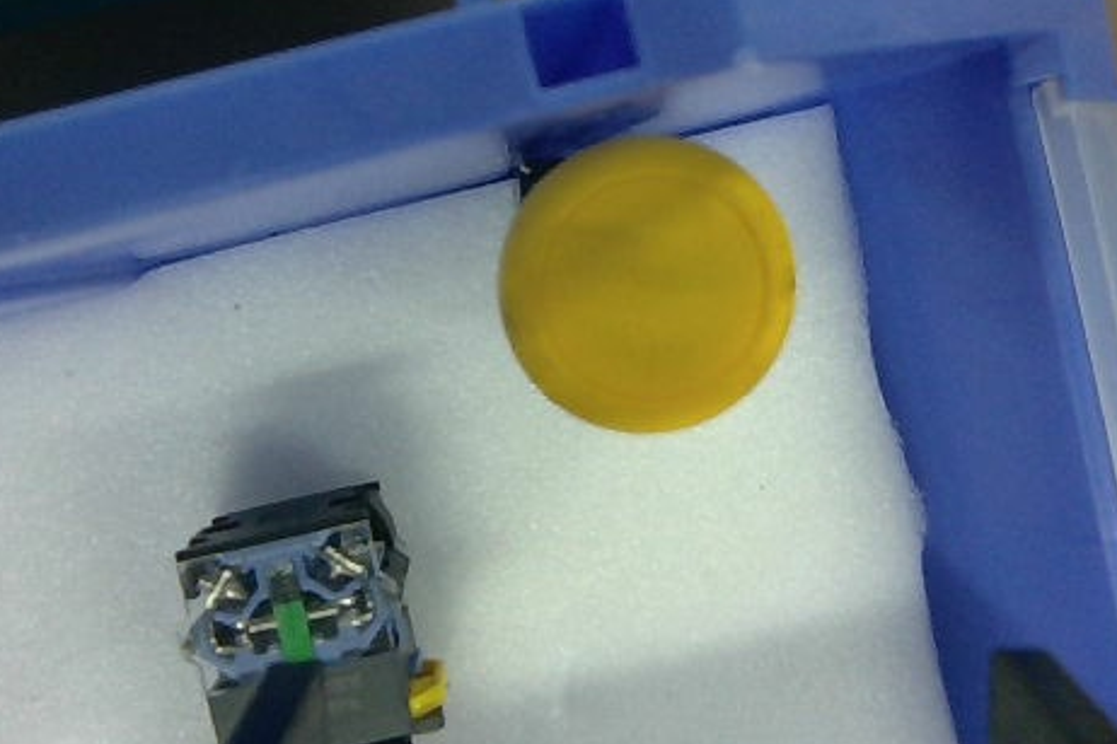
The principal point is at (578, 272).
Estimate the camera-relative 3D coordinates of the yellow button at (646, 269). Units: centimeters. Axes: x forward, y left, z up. 14.9, -0.9, 0.0
